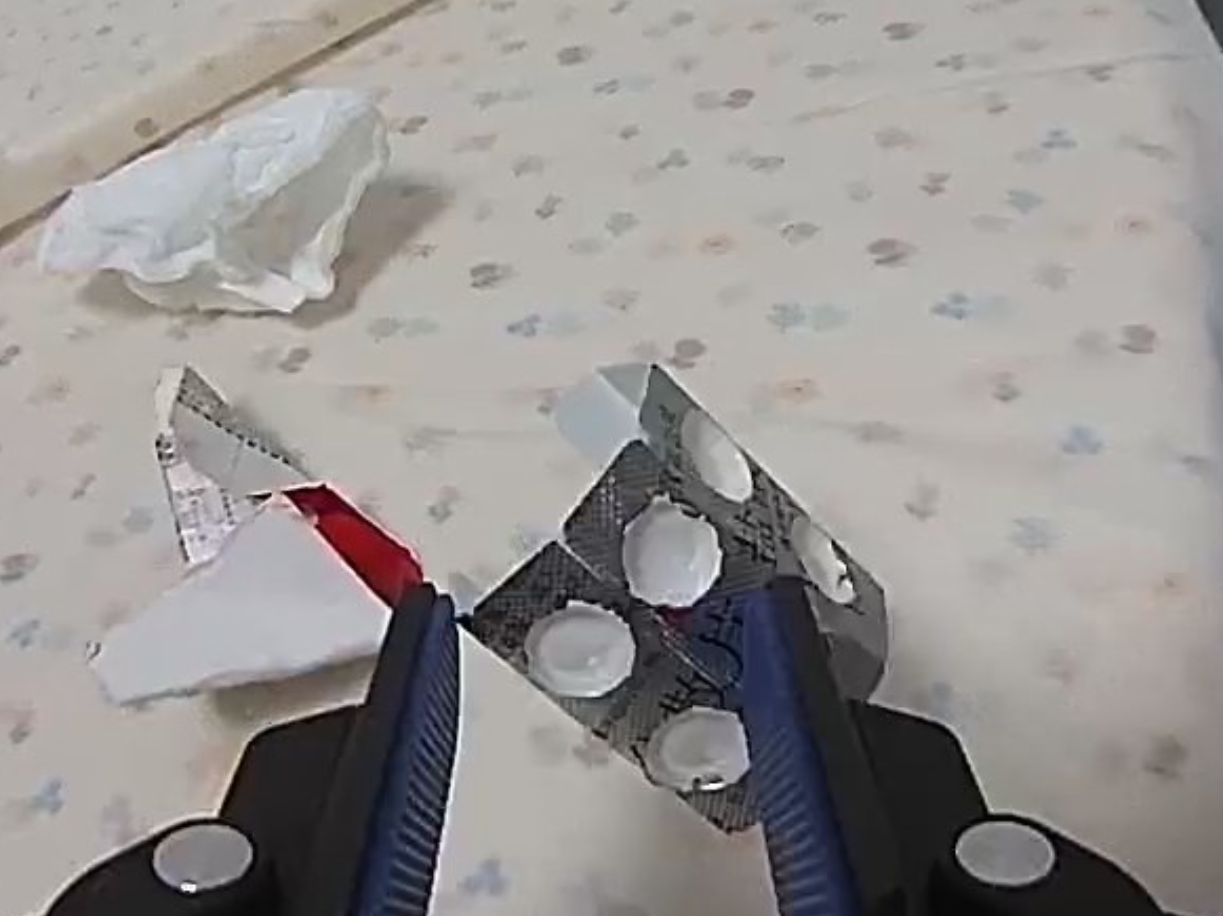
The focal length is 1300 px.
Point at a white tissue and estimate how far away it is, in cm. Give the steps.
Pixel: (224, 220)
Edges: (188, 138), (262, 310)
Span in pixels = √((262 - 188)² + (310 - 138)²) = 187 px
Actual span ≈ 4.4 cm
Distance from the camera = focal length × actual span / span in pixels = 1300 × 4.4 / 187 = 30.6 cm
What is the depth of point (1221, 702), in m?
0.181
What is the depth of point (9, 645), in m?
0.244
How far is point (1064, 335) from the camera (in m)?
0.238
